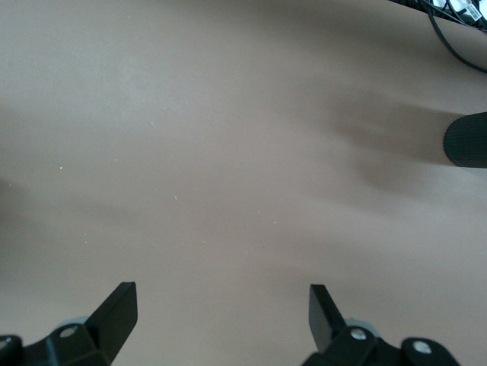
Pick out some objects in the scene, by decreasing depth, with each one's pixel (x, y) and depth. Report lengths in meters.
- black cable: [429, 11]; 0.520 m
- black ribbed cylinder: [465, 141]; 0.479 m

